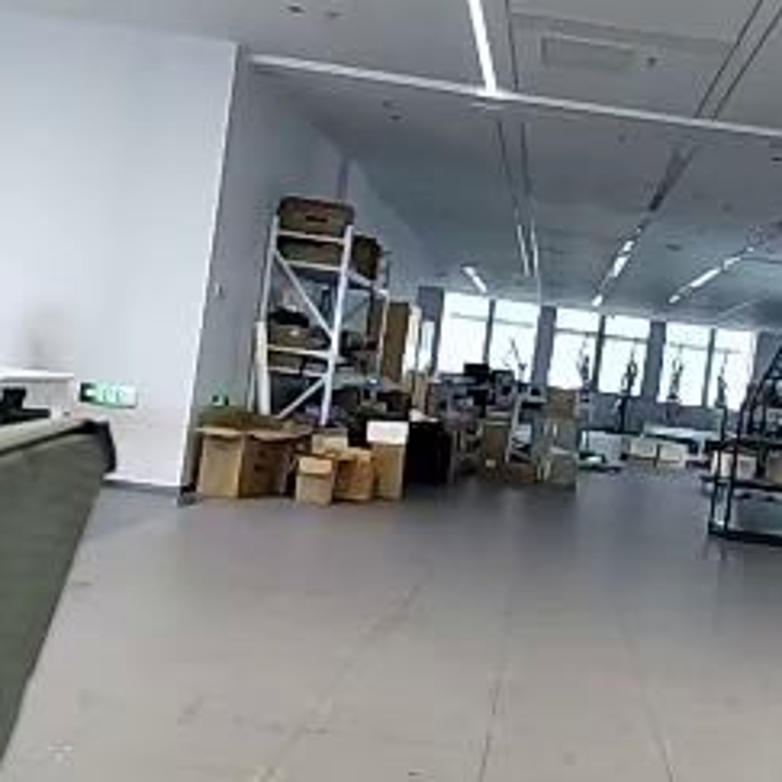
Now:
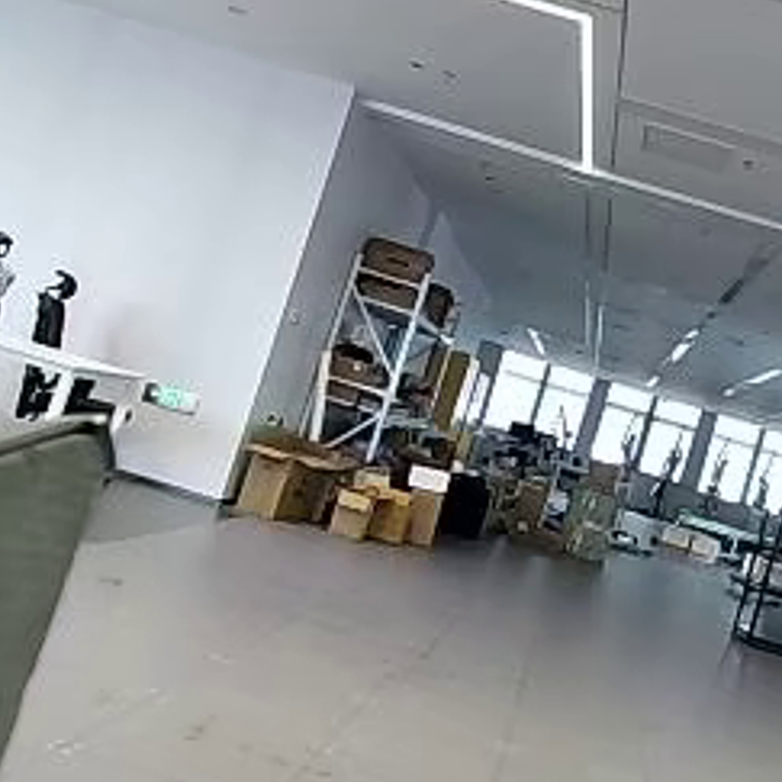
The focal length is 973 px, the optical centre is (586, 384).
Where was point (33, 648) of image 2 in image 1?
on the gripper
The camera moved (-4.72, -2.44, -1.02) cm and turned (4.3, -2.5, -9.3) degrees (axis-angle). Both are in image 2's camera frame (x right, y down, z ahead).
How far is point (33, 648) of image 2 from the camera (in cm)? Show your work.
In image 1: it moves with the camera, so can't triangulate
Estimated depth ≈ 8.2 cm
